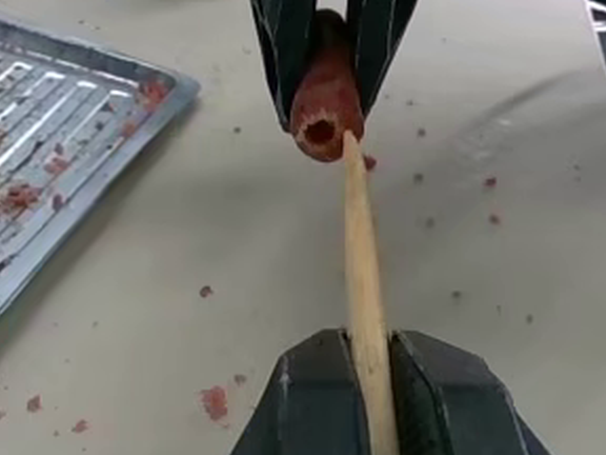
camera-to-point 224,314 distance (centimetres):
22.7
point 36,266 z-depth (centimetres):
22.0
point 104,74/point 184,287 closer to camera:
point 184,287
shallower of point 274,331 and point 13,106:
point 274,331
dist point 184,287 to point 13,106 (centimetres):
10.9
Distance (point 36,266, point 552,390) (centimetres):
14.1
